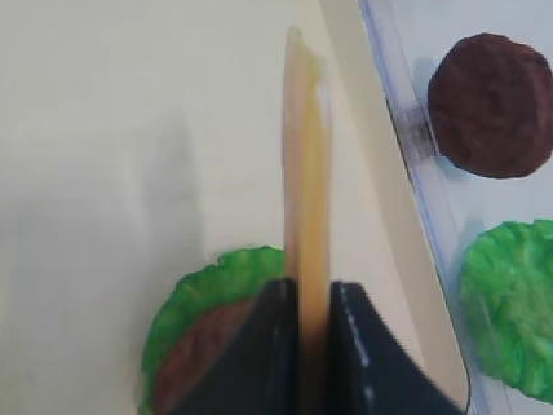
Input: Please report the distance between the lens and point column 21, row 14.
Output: Around 308 millimetres
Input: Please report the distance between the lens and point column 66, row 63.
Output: Around 314 millimetres
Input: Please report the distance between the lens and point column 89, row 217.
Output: Around 311 millimetres
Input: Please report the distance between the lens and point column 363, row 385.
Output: Around 82 millimetres
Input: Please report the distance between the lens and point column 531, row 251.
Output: Around 369 millimetres
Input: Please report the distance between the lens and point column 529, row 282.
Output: Around 375 millimetres
